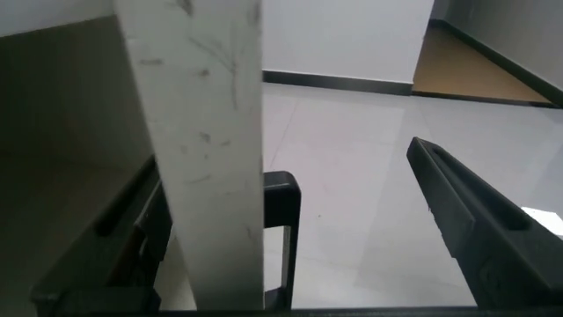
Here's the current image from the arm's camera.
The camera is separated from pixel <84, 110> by 17.7 in.
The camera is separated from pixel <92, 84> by 16.5 in.
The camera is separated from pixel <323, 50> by 53.3 in.
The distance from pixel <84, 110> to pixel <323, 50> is 44.3 in.
